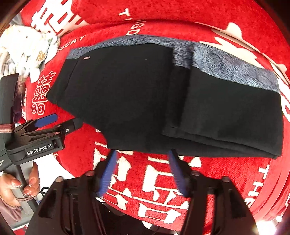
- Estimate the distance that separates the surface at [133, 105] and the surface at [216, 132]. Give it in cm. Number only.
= 12.0
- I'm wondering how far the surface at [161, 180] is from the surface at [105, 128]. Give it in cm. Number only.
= 12.4
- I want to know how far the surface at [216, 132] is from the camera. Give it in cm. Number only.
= 11.4
